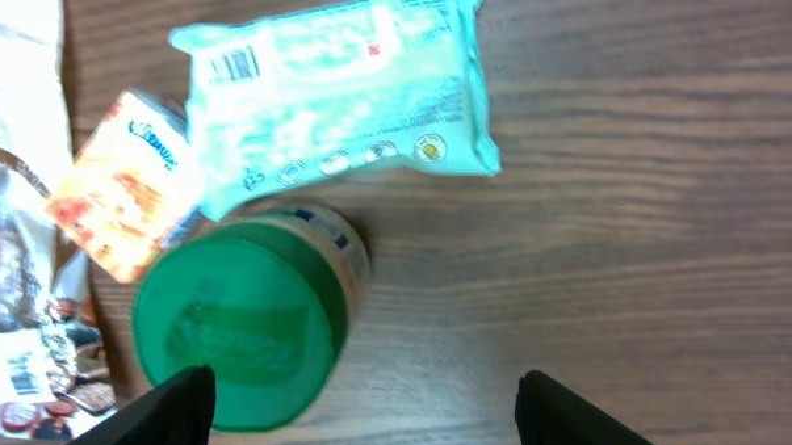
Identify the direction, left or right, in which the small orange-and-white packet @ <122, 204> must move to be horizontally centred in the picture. right
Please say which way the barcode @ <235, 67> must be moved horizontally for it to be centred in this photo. right
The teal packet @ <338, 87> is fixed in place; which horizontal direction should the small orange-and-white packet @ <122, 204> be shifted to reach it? right
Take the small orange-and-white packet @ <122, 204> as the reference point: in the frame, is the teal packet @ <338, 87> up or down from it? up
